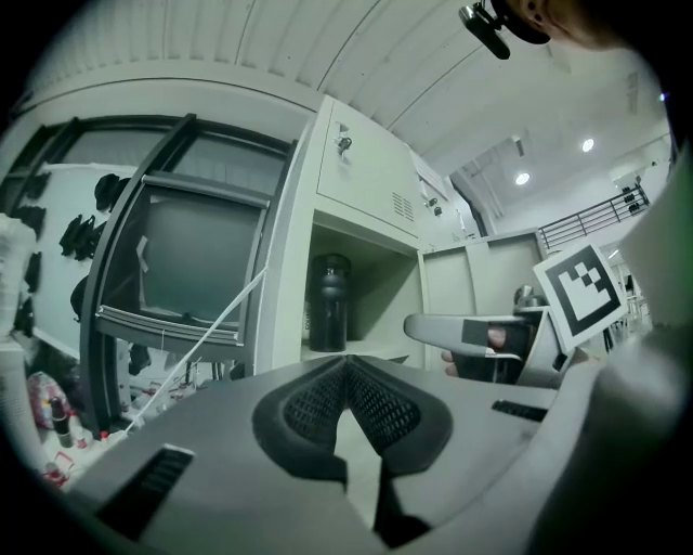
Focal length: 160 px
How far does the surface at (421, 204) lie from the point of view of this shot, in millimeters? 432
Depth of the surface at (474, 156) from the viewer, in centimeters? 127.9
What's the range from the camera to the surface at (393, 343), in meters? 0.391
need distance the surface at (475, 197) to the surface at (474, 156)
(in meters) 4.192
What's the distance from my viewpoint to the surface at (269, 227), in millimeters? 888
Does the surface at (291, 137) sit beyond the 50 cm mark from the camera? Yep
